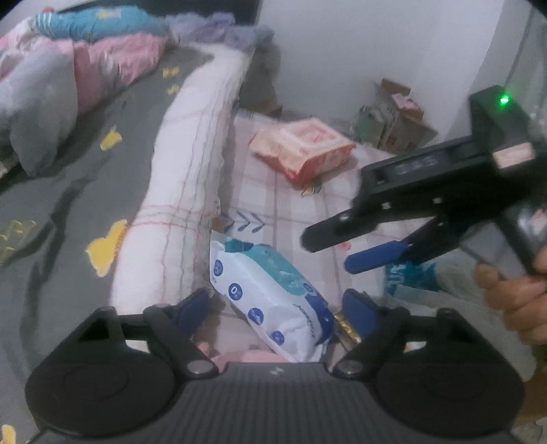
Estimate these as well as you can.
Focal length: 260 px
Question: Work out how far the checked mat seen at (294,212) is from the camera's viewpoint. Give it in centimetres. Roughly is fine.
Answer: Maybe 36 centimetres.

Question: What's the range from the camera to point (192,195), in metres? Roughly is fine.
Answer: I'd say 0.25 metres.

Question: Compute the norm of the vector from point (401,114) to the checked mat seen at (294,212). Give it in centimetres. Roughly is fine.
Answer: I get 151 centimetres.

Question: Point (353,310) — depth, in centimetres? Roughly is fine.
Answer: 12 centimetres.

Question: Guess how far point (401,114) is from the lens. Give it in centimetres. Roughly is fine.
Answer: Around 140 centimetres.

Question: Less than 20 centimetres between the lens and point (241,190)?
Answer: no

